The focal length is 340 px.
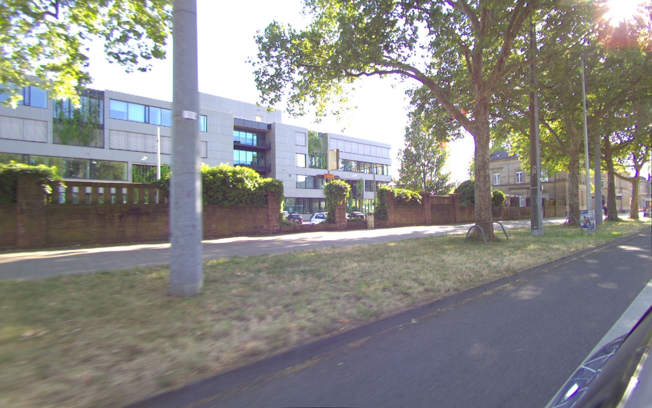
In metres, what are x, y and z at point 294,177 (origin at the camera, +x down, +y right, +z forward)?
(-3.81, -4.82, 60.12)

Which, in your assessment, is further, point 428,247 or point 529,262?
point 428,247

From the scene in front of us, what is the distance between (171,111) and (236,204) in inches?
416

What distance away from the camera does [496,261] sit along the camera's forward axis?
816cm

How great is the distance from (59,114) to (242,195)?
36.2 m

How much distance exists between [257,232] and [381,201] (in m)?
10.1

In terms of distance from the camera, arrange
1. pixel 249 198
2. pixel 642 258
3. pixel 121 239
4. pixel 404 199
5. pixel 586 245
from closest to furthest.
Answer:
pixel 642 258 → pixel 586 245 → pixel 121 239 → pixel 249 198 → pixel 404 199

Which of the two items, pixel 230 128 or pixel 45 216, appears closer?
pixel 45 216

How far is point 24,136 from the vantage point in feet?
121

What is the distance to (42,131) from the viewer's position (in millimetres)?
37932

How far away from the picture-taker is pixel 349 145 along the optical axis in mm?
69575

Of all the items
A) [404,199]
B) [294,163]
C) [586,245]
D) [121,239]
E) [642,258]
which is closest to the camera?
[642,258]

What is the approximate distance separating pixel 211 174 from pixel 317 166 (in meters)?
49.0

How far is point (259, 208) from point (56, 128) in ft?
119

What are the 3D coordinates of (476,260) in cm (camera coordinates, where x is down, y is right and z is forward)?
(143, 380, 828)

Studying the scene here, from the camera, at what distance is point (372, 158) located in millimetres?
73829

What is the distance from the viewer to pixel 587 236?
1463 cm

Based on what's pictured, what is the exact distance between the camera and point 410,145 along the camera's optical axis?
49683 mm

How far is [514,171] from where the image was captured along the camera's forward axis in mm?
56828

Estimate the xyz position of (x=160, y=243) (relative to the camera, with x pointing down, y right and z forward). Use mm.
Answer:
(1597, -6167, 12864)

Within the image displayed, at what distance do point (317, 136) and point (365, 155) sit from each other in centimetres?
1347

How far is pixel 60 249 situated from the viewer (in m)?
11.1

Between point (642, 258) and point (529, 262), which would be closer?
point (529, 262)
